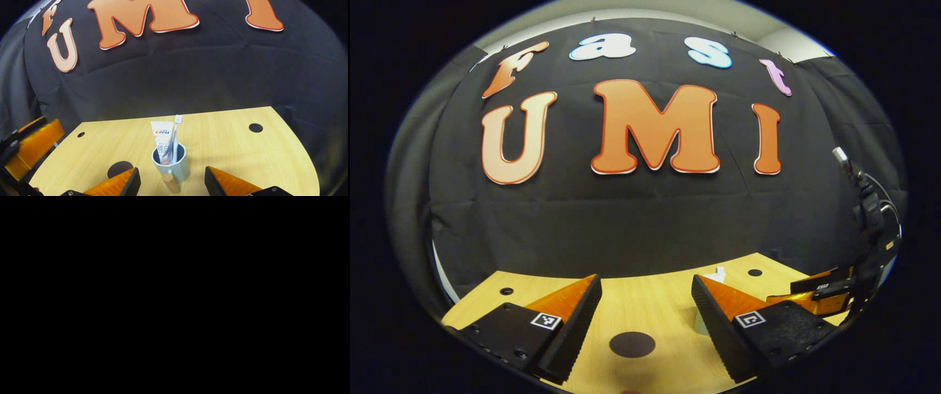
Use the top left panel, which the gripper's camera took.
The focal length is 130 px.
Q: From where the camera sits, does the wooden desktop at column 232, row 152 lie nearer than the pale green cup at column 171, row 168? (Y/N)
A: N
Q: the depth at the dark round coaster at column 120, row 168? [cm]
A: 31.2 centimetres
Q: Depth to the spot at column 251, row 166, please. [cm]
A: 23.5 centimetres
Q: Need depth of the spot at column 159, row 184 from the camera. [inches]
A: 9.6 inches
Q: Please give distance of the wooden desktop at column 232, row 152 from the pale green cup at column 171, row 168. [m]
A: 0.187 metres
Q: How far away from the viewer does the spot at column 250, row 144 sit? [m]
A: 0.306 metres
